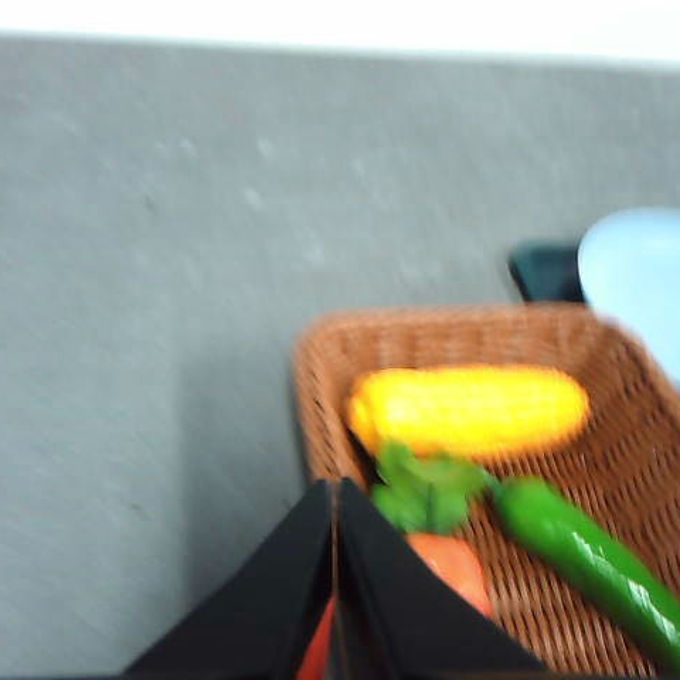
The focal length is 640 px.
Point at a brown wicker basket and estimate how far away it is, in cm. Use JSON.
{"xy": [646, 468], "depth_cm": 33.6}
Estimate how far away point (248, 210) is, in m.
0.511
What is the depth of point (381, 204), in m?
0.541
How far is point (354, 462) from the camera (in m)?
0.319
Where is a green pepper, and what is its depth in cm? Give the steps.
Location: (540, 517)
Opposite edges: (593, 601), (634, 554)
Size in the image = sqrt((634 - 593)^2 + (601 - 554)^2) = 62 px
Physical size ≈ 2.8 cm
Depth = focal length * physical size / size in the image = 640 * 2.8 / 62 = 28.9 cm
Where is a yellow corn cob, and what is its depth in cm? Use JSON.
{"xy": [473, 411], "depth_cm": 32.0}
